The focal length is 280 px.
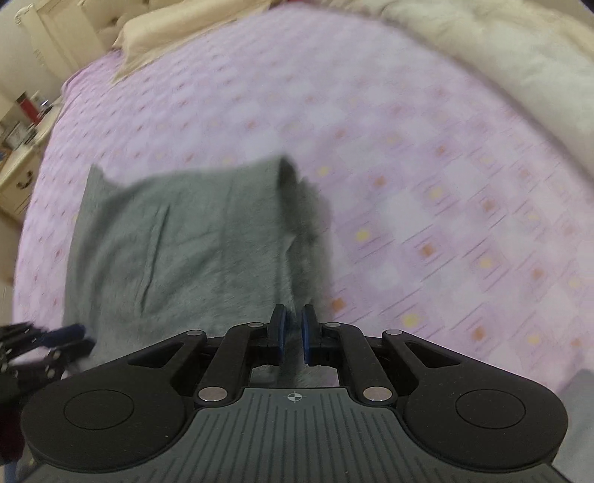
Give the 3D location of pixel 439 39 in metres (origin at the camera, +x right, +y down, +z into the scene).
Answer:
(0.272, -0.389, 0.381)

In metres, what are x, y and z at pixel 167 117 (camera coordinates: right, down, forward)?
(-0.231, -0.224, 0.427)

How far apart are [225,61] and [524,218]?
606mm

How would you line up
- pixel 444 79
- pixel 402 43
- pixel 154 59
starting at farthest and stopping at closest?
pixel 154 59
pixel 402 43
pixel 444 79

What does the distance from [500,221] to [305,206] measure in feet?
0.67

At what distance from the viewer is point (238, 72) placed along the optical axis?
46.2 cm

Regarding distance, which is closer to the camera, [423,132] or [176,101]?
[423,132]

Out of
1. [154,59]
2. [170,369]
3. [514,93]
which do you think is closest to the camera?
[170,369]

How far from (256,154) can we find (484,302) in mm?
296

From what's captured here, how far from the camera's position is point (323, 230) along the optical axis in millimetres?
263

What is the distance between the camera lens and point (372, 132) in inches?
12.56

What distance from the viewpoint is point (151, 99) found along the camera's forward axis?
483mm

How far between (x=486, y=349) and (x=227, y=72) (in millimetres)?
590

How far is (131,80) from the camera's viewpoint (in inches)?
23.59

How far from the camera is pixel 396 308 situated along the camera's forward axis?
0.704ft

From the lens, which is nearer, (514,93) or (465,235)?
(465,235)

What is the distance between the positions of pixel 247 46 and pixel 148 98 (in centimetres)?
25.3

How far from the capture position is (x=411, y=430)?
0.142ft

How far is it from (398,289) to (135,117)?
56.1cm

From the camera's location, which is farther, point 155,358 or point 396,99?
point 396,99

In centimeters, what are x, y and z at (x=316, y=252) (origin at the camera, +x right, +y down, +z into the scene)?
(1.8, 1.0, 25.2)

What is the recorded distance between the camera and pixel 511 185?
0.814ft

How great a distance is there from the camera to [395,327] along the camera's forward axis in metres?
0.21
